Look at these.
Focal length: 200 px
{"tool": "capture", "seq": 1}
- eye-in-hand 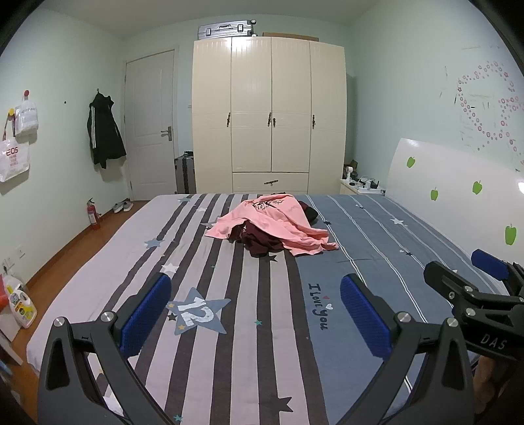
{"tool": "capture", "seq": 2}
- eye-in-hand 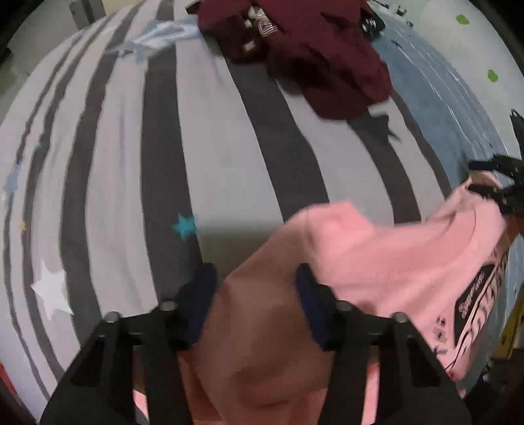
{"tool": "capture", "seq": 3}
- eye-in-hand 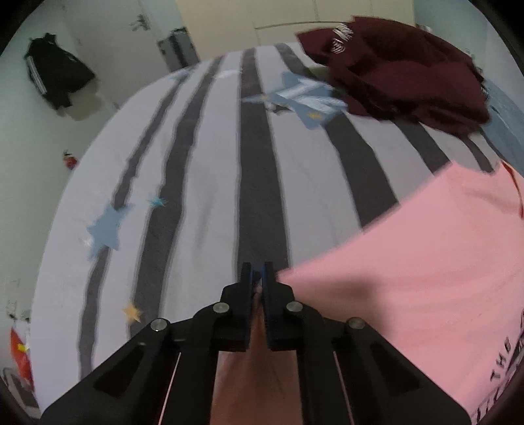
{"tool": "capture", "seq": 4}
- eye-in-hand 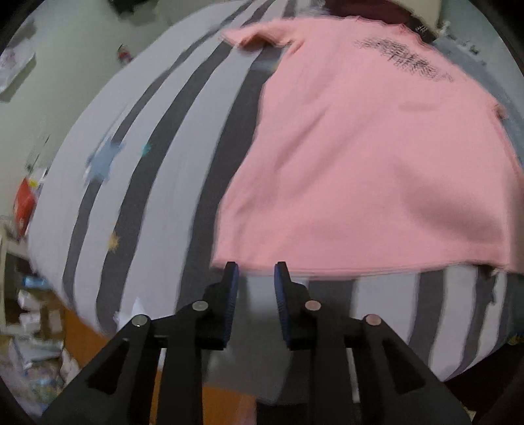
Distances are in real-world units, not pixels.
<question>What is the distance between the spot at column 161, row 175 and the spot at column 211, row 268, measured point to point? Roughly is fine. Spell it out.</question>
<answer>twelve centimetres</answer>
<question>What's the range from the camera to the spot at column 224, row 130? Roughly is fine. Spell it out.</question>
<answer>twenty-one centimetres</answer>
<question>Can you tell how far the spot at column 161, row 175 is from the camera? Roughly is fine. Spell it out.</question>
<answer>twenty centimetres</answer>
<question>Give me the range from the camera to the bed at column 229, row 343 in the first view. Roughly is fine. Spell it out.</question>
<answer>forty-five centimetres</answer>
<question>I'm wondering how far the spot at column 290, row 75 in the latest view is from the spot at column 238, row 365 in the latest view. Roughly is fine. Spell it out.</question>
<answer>thirty-four centimetres</answer>
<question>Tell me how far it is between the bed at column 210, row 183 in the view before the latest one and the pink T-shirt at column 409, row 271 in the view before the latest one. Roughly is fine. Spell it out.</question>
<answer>nineteen centimetres</answer>
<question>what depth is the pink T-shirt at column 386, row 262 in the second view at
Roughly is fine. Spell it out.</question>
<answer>twelve centimetres</answer>
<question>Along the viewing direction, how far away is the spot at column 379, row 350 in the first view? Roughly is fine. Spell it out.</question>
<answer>seven centimetres</answer>
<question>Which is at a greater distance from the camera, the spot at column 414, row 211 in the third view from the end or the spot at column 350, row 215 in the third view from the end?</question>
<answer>the spot at column 414, row 211 in the third view from the end</answer>
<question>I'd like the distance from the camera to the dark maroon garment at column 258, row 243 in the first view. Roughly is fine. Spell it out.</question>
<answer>eighty-three centimetres</answer>
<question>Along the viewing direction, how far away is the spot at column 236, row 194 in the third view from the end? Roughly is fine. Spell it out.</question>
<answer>fifteen centimetres</answer>
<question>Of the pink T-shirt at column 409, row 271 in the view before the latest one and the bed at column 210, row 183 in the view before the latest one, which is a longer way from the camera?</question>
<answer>the bed</answer>
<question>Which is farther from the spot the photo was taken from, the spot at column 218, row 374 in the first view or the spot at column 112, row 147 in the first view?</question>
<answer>the spot at column 112, row 147 in the first view</answer>
